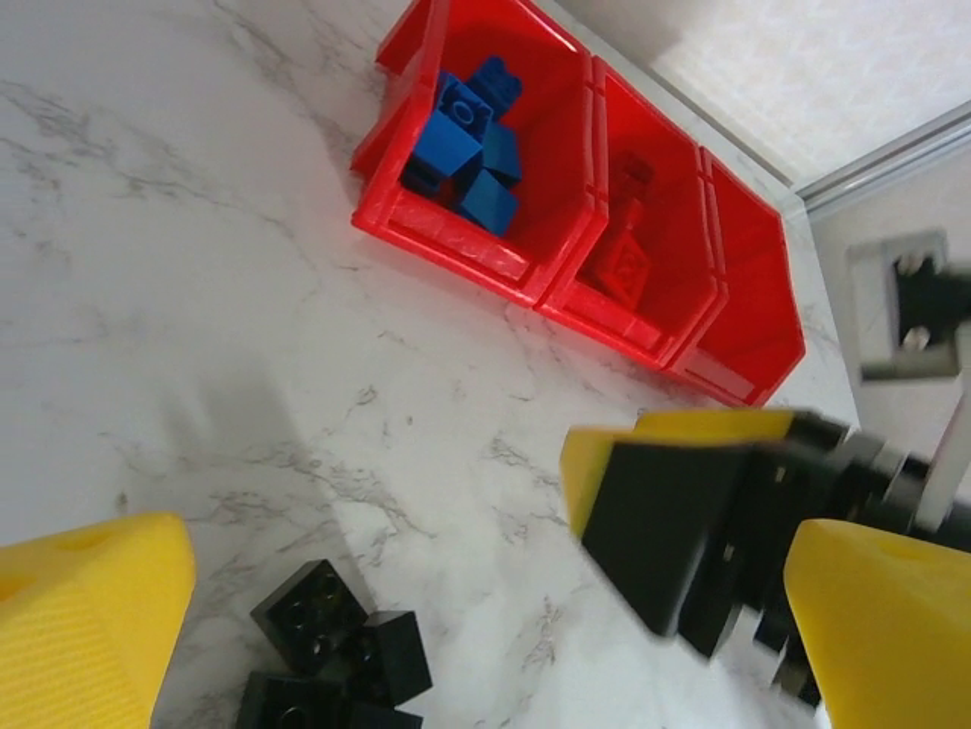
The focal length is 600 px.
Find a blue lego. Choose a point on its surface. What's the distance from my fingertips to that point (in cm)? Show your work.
Where the fingertips would meet: at (489, 547), depth ≈ 9.5 cm
Blue lego: at (490, 82), depth ≈ 38.0 cm
Ahead = object depth - fingertip depth = 38.0 - 9.5 = 28.5 cm
Right of the fingertips ≈ 0.4 cm
Down from the fingertips ≈ -20.9 cm
Distance = √(ahead² + right² + down²) = √(28.5² + 0.4² + (-20.9)²) = 35.3 cm
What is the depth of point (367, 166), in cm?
32.9
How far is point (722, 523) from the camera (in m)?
0.156
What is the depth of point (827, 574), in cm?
8.7
